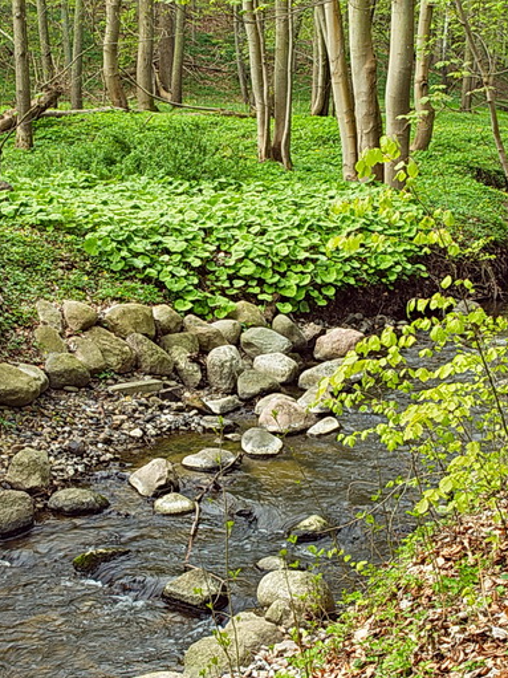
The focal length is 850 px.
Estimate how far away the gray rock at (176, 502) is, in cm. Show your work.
Opposite edges: (153, 504), (196, 504)
Actual span ≈ 33.9 cm
Apparent span = 196 - 153 = 43 px
Depth = focal length * actual span / apparent span = 850 * 33.9 / 43 = 670.1 cm
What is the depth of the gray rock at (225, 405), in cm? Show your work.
Opposite edges: (206, 408), (242, 402)
Actual span ≈ 37.3 cm
Apparent span = sqrt((242 - 206)^2 + (408 - 402)^2) = 36 px
Depth = focal length * actual span / apparent span = 850 * 37.3 / 36 = 880.7 cm
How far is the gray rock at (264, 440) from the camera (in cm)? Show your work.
Opposite edges: (240, 441), (283, 442)
Actual span ≈ 39.1 cm
Apparent span = sqrt((283 - 240)^2 + (442 - 441)^2) = 43 px
Depth = focal length * actual span / apparent span = 850 * 39.1 / 43 = 772.9 cm
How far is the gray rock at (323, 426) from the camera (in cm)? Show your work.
Opposite edges: (306, 433), (339, 421)
Actual span ≈ 33.5 cm
Apparent span = sqrt((339 - 306)^2 + (433 - 421)^2) = 35 px
Depth = focal length * actual span / apparent span = 850 * 33.5 / 35 = 813.6 cm
